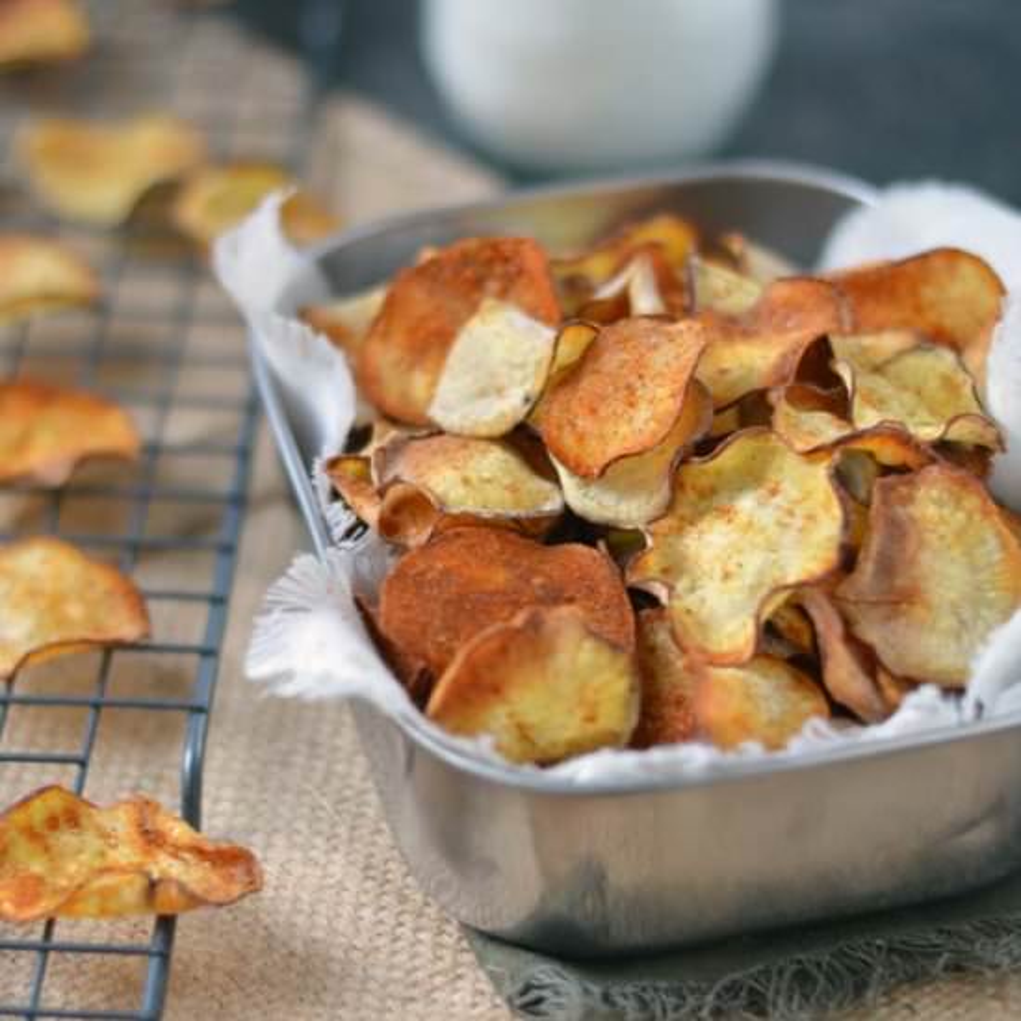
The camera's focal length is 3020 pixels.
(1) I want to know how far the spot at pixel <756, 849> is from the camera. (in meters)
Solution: 0.584 m
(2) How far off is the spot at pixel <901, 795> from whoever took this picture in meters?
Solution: 0.584 m
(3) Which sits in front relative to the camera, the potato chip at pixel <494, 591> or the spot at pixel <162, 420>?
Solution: the potato chip at pixel <494, 591>
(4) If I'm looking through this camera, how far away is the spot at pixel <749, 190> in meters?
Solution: 0.791 m
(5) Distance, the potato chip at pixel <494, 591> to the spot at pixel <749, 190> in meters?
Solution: 0.221 m
